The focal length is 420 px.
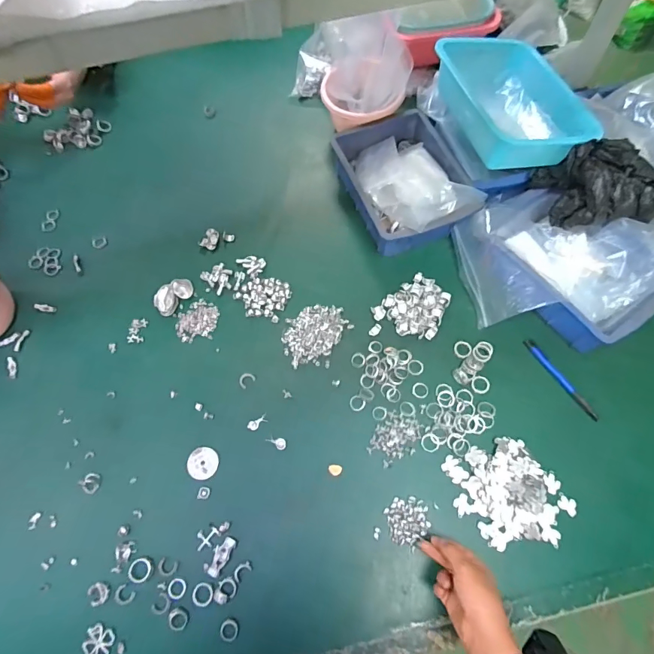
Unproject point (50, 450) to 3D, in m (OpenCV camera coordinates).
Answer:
(-0.395, 0.177, 0.599)

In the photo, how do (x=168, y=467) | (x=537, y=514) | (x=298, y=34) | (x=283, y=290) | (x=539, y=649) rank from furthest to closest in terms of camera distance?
(x=298, y=34), (x=283, y=290), (x=168, y=467), (x=537, y=514), (x=539, y=649)

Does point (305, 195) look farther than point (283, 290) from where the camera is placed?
Yes

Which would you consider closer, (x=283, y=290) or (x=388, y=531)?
(x=388, y=531)

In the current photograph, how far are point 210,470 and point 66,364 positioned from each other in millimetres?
288

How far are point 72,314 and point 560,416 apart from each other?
0.77m

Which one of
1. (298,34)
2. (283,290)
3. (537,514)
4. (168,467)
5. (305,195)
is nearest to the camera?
(537,514)

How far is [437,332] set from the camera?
25.33 inches

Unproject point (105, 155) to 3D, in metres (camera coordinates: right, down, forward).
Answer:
(-0.439, -0.340, 0.829)

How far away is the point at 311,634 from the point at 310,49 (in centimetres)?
99.9

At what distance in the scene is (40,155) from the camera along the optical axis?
2.716 ft

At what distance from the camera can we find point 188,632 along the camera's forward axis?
1.641 ft

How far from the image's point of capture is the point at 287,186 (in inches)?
30.97

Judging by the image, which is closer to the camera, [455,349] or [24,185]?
[455,349]

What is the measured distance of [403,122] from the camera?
75.5 cm

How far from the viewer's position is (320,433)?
1.947ft

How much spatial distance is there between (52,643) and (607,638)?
46.99 inches

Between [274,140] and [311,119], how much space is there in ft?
0.30

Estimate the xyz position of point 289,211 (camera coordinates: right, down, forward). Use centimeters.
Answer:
(-6.8, -21.0, 76.0)

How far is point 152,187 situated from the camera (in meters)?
0.79

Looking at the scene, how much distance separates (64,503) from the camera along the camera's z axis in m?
0.57

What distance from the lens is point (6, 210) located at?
2.598ft

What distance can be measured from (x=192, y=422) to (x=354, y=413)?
0.24 meters
